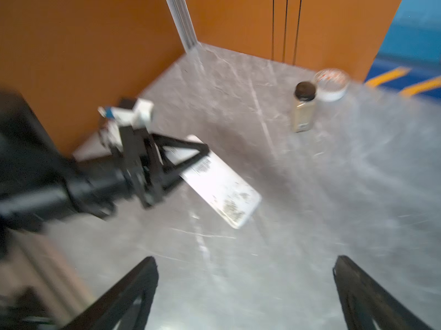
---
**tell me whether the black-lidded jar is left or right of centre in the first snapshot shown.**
Right

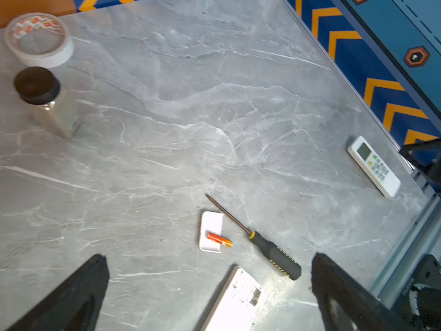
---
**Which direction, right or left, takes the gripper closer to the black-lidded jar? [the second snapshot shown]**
Left

